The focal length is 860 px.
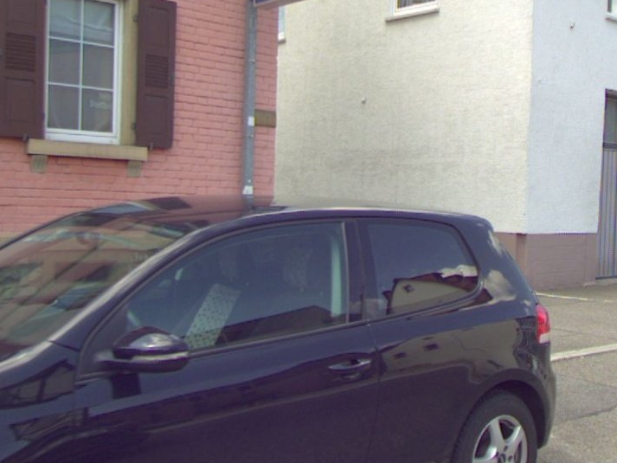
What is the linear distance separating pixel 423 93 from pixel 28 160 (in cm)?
856

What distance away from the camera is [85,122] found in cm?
896

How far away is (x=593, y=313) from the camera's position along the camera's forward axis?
10.9 m

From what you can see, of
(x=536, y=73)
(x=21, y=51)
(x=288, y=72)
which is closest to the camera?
(x=21, y=51)

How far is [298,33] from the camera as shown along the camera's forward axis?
18.0 metres

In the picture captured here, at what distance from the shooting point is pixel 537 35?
13.5 metres

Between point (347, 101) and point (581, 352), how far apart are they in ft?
31.3

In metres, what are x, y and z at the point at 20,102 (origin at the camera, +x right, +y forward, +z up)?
(-2.72, 8.14, 1.18)

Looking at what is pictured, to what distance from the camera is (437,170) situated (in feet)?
49.3

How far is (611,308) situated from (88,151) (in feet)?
23.5

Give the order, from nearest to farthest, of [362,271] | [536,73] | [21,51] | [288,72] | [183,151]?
1. [362,271]
2. [21,51]
3. [183,151]
4. [536,73]
5. [288,72]

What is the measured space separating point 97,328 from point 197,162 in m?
5.31

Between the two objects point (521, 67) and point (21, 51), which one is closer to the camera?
point (21, 51)

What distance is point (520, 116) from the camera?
13.7 meters

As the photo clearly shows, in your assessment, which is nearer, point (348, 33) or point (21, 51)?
point (21, 51)

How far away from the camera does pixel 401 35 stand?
15.7 metres

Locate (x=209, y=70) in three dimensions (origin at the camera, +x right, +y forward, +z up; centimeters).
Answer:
(-111, 965, 175)

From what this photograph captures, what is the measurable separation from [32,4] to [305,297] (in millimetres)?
5512

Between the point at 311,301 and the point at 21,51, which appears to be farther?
the point at 21,51

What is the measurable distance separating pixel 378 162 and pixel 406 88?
4.77 feet

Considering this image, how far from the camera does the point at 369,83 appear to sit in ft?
53.6

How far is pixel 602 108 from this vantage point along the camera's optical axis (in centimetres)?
1481

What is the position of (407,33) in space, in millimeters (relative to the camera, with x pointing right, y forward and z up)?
(1806, 15545, 3475)
